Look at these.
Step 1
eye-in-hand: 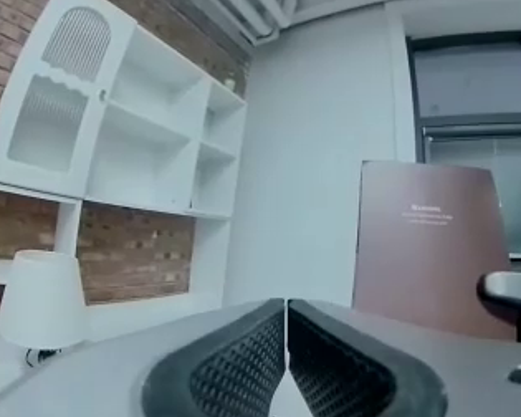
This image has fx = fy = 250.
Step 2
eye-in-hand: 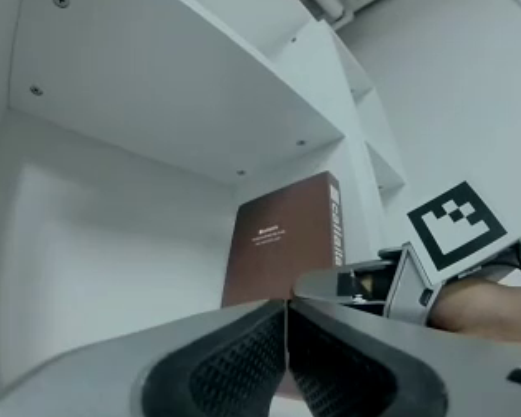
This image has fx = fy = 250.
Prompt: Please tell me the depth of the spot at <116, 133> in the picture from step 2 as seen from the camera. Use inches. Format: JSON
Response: {"answer_in": 11.7}

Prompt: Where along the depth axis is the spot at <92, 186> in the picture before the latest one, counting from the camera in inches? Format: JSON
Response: {"answer_in": 36.1}

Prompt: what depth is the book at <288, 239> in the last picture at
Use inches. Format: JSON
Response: {"answer_in": 12.5}

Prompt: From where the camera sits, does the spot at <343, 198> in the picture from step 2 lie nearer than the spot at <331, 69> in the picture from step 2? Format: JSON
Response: {"answer": true}

